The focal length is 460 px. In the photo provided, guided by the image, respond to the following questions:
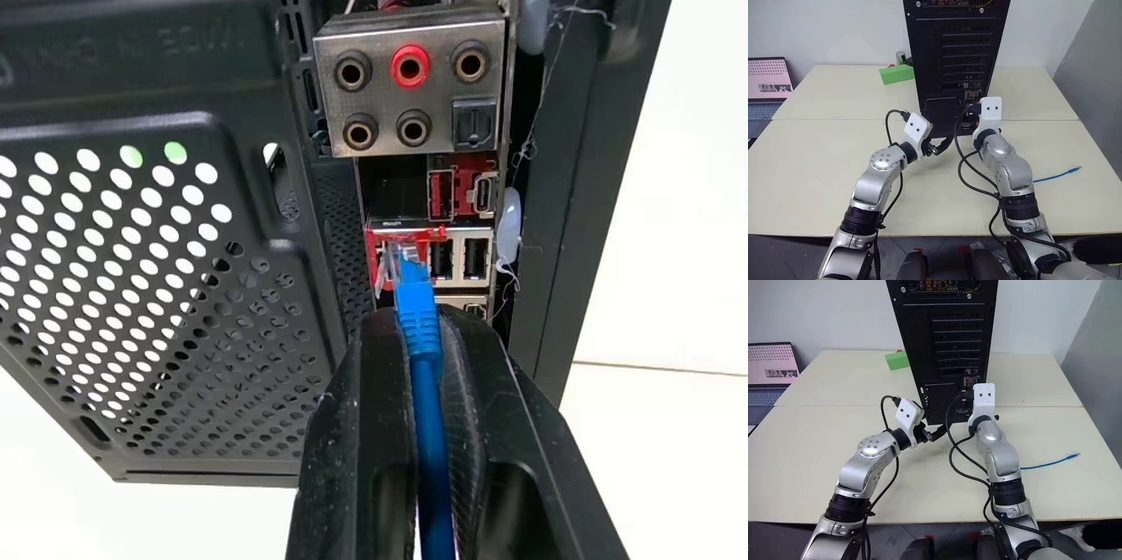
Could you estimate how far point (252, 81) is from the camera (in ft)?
0.313

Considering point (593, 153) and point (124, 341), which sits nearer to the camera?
point (593, 153)

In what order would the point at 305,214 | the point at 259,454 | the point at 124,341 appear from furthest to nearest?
the point at 259,454 → the point at 124,341 → the point at 305,214

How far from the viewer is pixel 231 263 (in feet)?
0.418

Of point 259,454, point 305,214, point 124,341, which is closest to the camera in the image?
point 305,214

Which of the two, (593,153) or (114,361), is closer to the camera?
(593,153)

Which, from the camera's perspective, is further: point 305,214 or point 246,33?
point 305,214

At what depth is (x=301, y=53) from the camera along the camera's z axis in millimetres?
95

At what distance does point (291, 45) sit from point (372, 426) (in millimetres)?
76

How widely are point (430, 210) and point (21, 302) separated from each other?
4.92 inches

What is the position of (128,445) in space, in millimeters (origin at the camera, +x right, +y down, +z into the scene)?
(-100, 69, 191)

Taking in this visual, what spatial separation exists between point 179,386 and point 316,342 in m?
0.057

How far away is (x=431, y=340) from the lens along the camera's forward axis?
3.36 inches

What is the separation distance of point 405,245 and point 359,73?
0.146 feet

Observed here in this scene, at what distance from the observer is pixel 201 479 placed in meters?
0.205

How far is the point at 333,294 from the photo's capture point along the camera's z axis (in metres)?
0.135

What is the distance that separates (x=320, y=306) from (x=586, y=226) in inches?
2.96

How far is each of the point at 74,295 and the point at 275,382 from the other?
0.068m

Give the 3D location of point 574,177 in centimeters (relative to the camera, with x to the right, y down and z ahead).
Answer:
(4.7, -2.4, 10.6)

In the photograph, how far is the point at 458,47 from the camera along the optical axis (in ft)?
0.298

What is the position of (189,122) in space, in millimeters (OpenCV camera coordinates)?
(-39, -35, 101)

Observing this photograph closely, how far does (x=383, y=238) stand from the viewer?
12.2 centimetres

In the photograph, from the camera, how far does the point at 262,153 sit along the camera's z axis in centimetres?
10.7
